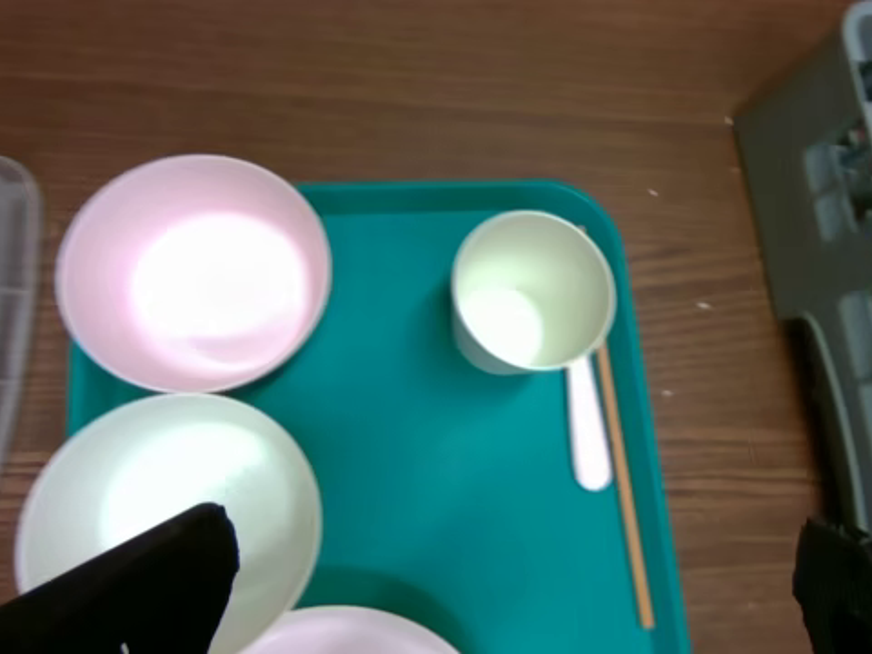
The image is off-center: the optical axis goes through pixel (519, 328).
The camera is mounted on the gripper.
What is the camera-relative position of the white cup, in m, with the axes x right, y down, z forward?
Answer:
(0.010, -0.022, 0.350)
